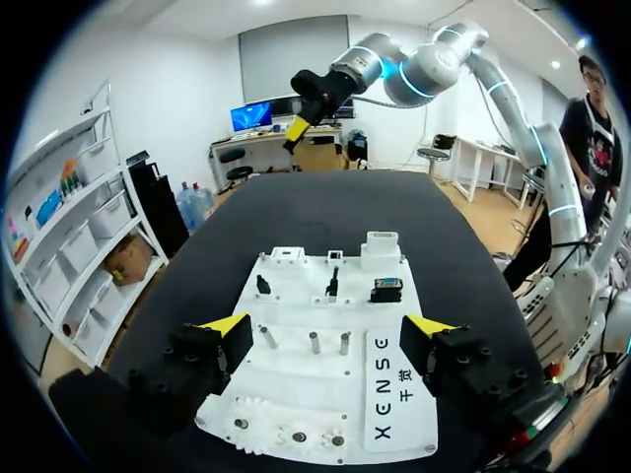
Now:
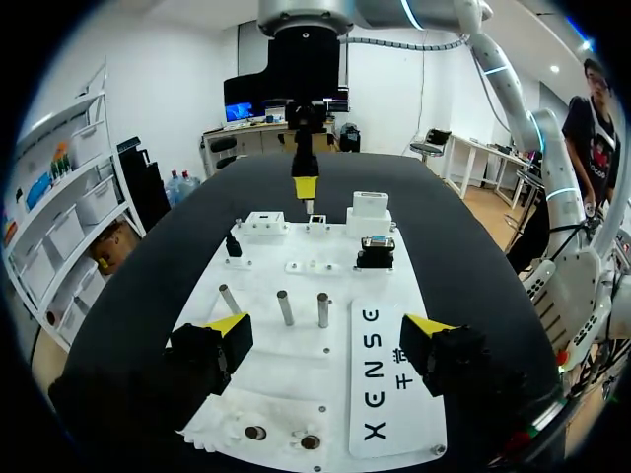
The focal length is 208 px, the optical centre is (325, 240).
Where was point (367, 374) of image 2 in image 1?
[378, 390]
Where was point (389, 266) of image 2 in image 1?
[398, 300]
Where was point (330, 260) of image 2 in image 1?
[348, 294]
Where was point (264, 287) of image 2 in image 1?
[293, 320]
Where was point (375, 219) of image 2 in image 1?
[386, 256]
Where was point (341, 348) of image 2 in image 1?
[358, 370]
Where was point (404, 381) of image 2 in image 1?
[406, 395]
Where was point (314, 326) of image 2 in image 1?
[336, 354]
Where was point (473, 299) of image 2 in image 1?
[469, 324]
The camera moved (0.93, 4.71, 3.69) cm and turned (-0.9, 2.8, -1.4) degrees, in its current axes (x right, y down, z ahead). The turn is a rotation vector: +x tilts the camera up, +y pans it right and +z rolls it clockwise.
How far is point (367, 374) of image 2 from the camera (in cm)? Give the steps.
Match in image 1: (378, 390)
Lens distortion: too large to triangulate
Depth by eye ≈ 13.3 cm
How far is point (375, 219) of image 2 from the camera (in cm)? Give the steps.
Match in image 1: (386, 256)
Lens distortion: small
Without the rotation = (386, 256) rotated by (0.9, -2.8, 1.4) degrees = (375, 254)
Parallax in y = 254 − 219 = 35 px
Pixels from centre = 254 − 240 = 14 px
Depth = (focal length × move down − pixels from centre × move ahead) / parallax = (208 × 4.71 − 14 × 3.69) / 35 = (979.68 − 51.66) / 35 = 928.02 / 35 = 26.5 cm
